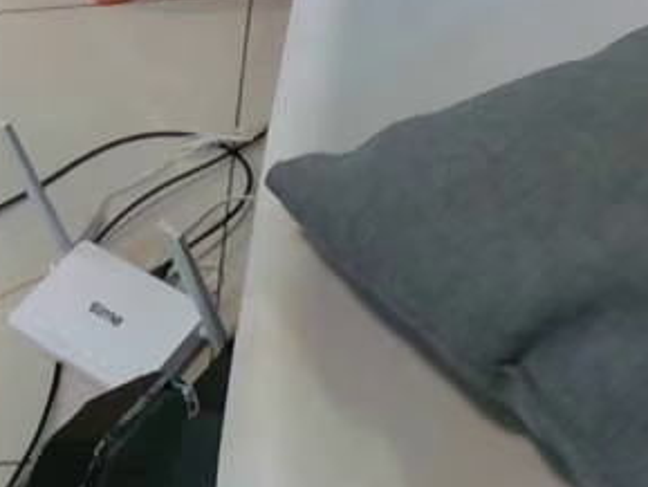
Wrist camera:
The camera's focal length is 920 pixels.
quick check: the surface at 422,84 or the surface at 382,297 closer to cam?
surface at 382,297
What's the depth to the white router? [millimetres]
779
